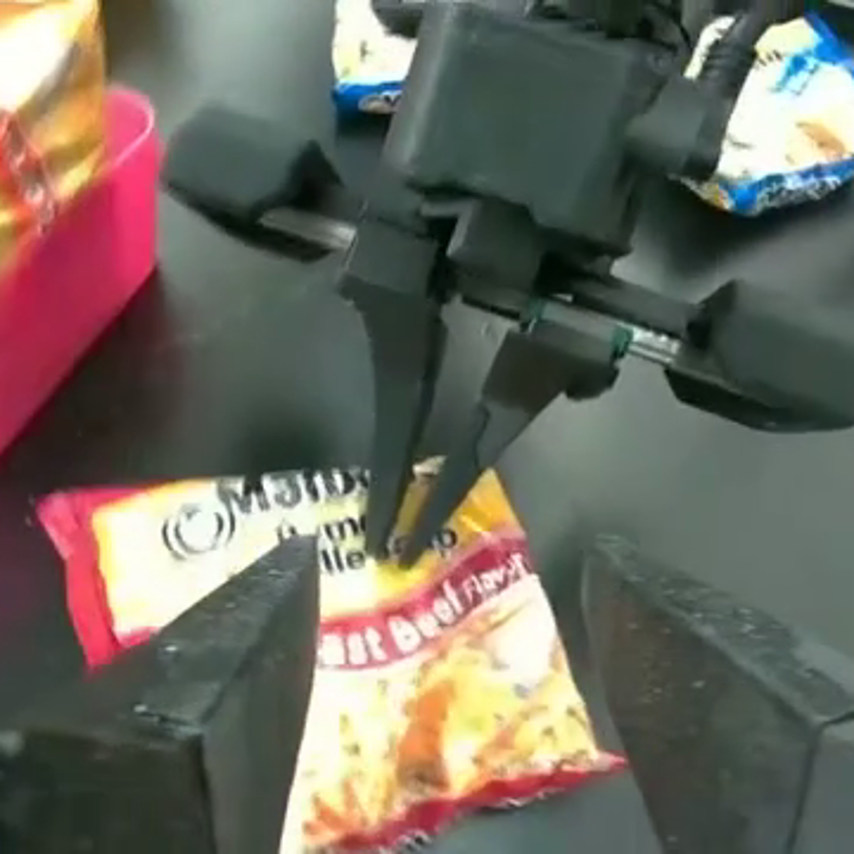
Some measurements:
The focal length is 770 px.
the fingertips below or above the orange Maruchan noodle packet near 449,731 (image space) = above
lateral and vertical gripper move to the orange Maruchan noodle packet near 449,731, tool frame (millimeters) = 8 to the right / 96 down
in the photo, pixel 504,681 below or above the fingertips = below
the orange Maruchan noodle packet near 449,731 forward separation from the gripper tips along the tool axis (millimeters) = 77
